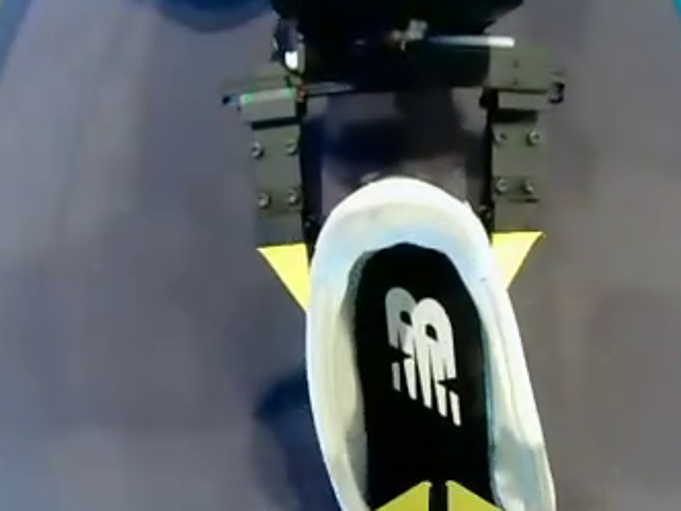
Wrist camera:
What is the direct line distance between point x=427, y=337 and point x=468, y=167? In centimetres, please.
It's about 10.0 cm.

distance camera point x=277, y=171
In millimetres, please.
Roughly 170 mm.

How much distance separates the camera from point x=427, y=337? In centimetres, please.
Somewhere near 17.4 cm.

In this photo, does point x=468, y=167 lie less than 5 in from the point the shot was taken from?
Nope.

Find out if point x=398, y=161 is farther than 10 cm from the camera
Yep.

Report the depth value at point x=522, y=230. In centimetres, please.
About 16.3 cm.

